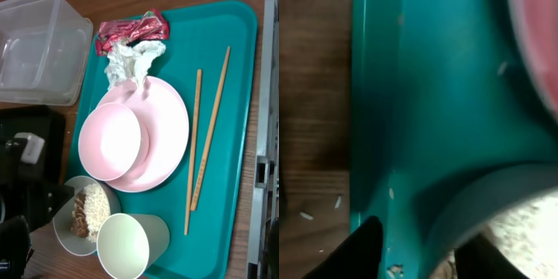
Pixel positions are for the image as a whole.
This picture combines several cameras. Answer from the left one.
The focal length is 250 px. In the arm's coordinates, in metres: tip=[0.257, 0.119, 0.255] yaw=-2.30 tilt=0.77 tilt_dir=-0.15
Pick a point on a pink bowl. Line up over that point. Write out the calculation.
Pink bowl: pixel (109, 142)
Where the gripper would land: (242, 200)
Gap right in the picture: about -0.205 m
Gap up in the picture: about 0.089 m
Picture right, in the arm's axes = (cos(yaw), sin(yaw)) = (cos(-2.30), sin(-2.30)) = (-0.666, -0.746)
Picture up, in the arm's axes = (-sin(yaw), cos(yaw)) = (0.746, -0.666)
Move = gap right * picture right + gap up * picture up = -0.205 * (-0.666, -0.746) + 0.089 * (0.746, -0.666) = (0.203, 0.094) m
Target = tip + move = (0.257, 0.119) + (0.203, 0.094) = (0.460, 0.213) m
Length of the move = sqrt(0.203^2 + 0.094^2) = 0.224 m
Lined up to begin with (within 0.02 m)? 0.224 >= 0.02, so no
